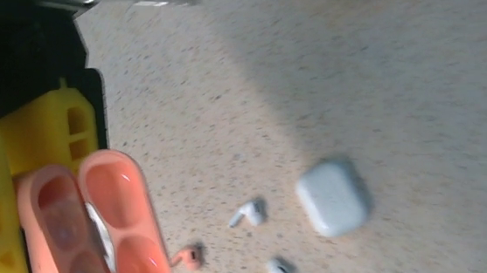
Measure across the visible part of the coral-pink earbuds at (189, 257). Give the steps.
Physical size ≈ 2.5 cm
Edges: (175, 254), (201, 260)
Size in the image = √((201 − 175)² + (260 − 254)²) = 27 px
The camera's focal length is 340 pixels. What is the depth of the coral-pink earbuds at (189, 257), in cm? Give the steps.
Distance from the camera = focal length × physical size ÷ size in the image = 340 × 2.5 ÷ 27 = 31.5 cm
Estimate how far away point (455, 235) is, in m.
0.268
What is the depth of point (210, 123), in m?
0.332
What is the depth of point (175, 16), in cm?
36.5
